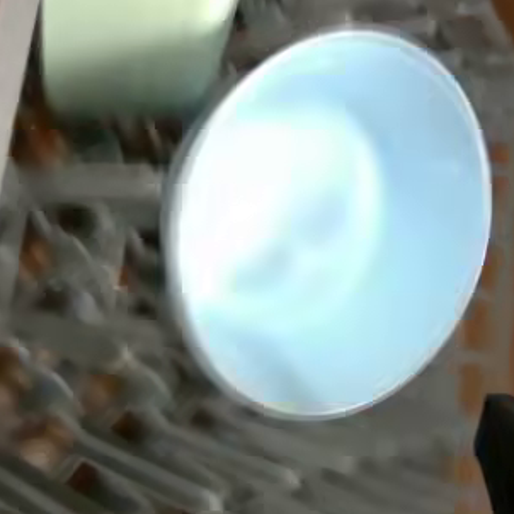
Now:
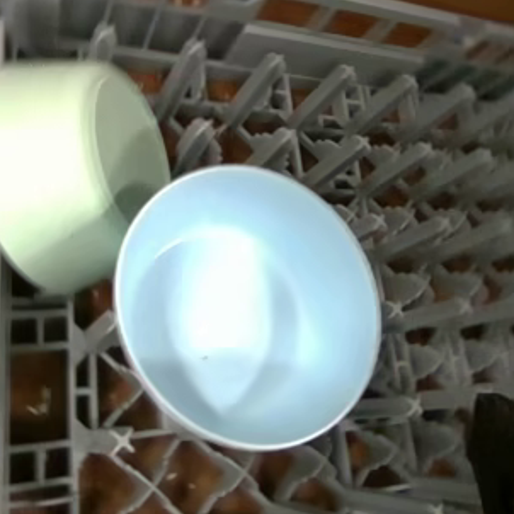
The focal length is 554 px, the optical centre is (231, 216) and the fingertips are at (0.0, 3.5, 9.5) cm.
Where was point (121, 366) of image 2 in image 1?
[65, 233]
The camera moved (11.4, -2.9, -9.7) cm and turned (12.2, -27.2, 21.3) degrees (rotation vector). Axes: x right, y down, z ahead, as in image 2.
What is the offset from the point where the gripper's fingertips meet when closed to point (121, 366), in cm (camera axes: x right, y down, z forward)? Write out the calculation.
Match in image 1: (65, 233)
Lens distortion: small
Corrected for the turn = (65, 233) rotated by (-12.2, 27.2, -21.3) degrees = (368, 363)
Disparity in x = 368 - 121 = 247 px
Pixels from centre = 368 - 231 = 137 px
Depth = (focal length × move right - pixels from centre × move ahead) / disparity = (554 × 11.4 - 137 × (-9.7)) / 247 = (6315.6 - (-1328.9)) / 247 = 7644.5 / 247 = 30.9 cm
Right of the camera = (x - centre x) × depth / focal length = (121 - 231) × 30.9 / 554 = -6.1 cm
Down from the camera = (y - centre y) × depth / focal length = (366 - 216) × 30.9 / 554 = 8.4 cm
From the fingertips = (right, down, depth) - fingertips = (-6.1, 8.4, 30.9) - (0.0, 3.5, 9.5) = (-6.1, 4.9, 21.4) cm
Would the fingertips close on that exact spot? no
